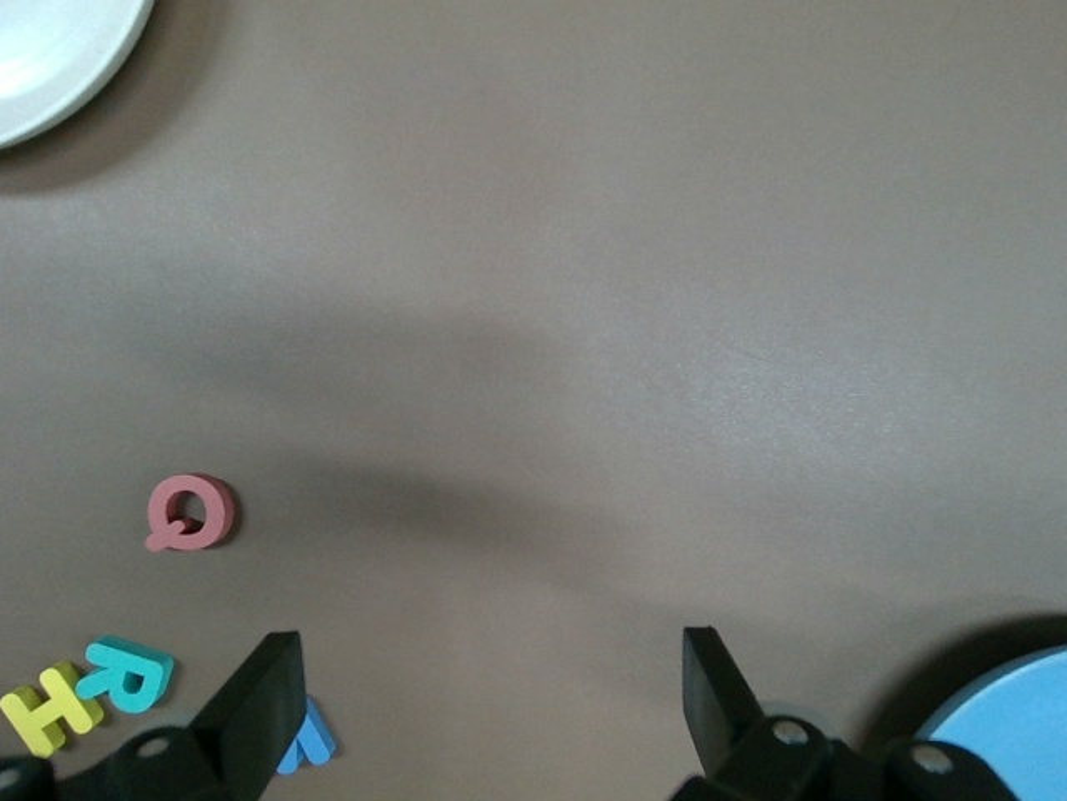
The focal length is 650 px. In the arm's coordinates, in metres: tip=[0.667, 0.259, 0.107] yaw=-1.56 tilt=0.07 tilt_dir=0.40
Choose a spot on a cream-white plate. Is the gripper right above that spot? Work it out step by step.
Cream-white plate: at (64, 49)
Where the gripper would land: (515, 530)
Offset right in the image ≈ -0.179 m
Offset up in the image ≈ 0.199 m
Image right, in the arm's axes = (cos(yaw), sin(yaw)) = (cos(-1.56), sin(-1.56)) = (0.011, -1.000)
Image up, in the arm's axes = (-sin(yaw), cos(yaw)) = (1.000, 0.011)
Move = offset right × image right + offset up × image up = -0.179 × (0.011, -1.000) + 0.199 × (1.000, 0.011) = (0.197, 0.181) m
Goal = tip + move = (0.667, 0.259) + (0.197, 0.181) = (0.864, 0.440) m
Distance to move = √(0.197² + 0.181²) = 0.268 m
Lined up (within 0.02 m)? 0.268 ≥ 0.02, so no
